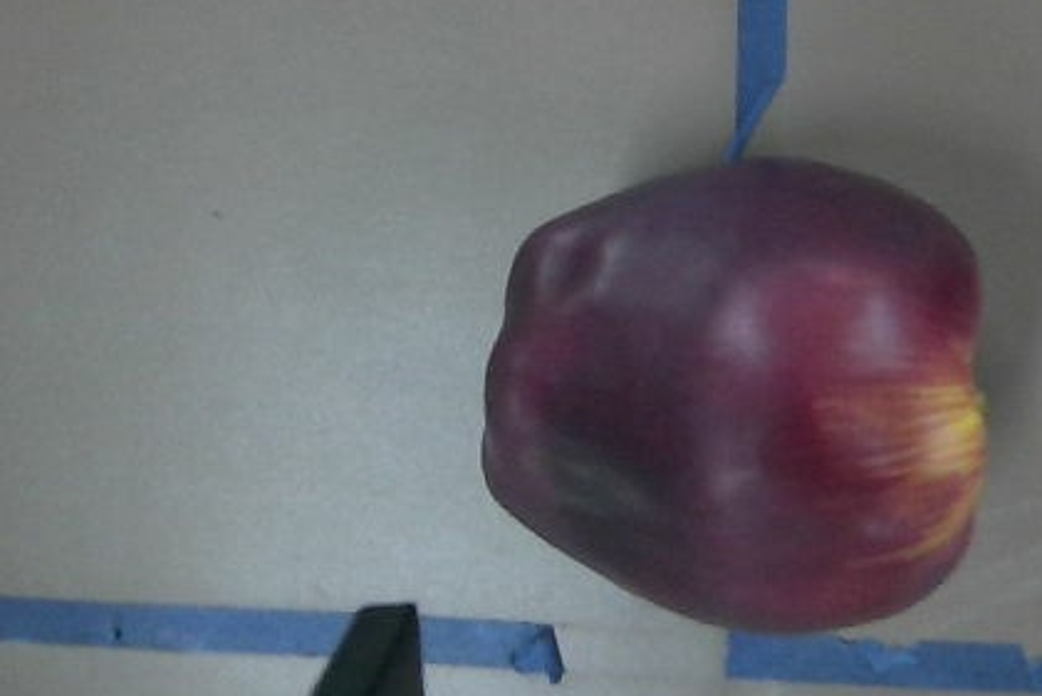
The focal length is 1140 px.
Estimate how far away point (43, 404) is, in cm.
24.6
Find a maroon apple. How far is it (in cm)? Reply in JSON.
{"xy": [736, 404], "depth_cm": 17.8}
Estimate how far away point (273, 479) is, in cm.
24.2
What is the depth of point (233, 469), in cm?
24.3
